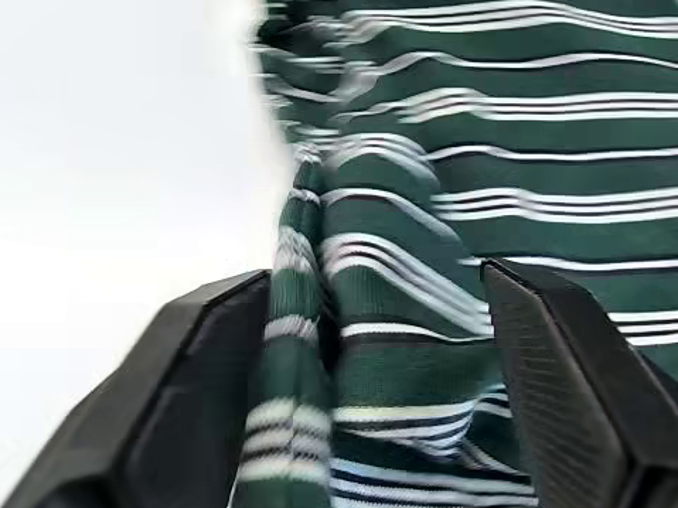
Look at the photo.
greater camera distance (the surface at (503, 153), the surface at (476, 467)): surface at (503, 153)
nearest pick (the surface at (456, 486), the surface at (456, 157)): surface at (456, 486)
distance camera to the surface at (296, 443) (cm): 8.5
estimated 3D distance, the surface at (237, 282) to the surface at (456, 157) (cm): 10.9
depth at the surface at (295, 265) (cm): 10.1
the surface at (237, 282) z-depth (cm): 8.2
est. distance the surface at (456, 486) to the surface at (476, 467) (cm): 0.6
